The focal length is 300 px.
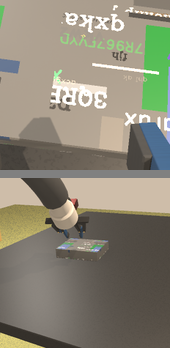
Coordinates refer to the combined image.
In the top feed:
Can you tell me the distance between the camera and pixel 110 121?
0.471ft

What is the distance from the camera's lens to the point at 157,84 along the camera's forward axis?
0.152 m

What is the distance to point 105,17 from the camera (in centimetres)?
16.0

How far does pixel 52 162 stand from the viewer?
0.546 ft

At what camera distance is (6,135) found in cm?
13.6

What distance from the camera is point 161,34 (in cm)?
16.0

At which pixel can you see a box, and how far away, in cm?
(65, 44), 15.3 cm
